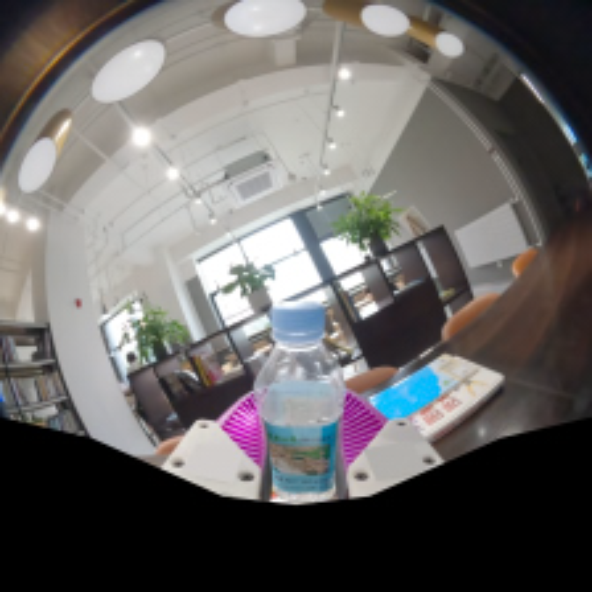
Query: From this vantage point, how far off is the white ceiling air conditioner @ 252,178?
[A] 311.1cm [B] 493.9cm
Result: A
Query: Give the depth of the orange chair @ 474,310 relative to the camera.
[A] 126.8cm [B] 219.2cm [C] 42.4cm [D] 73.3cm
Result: D
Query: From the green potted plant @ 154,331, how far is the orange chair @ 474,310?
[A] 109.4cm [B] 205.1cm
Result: B
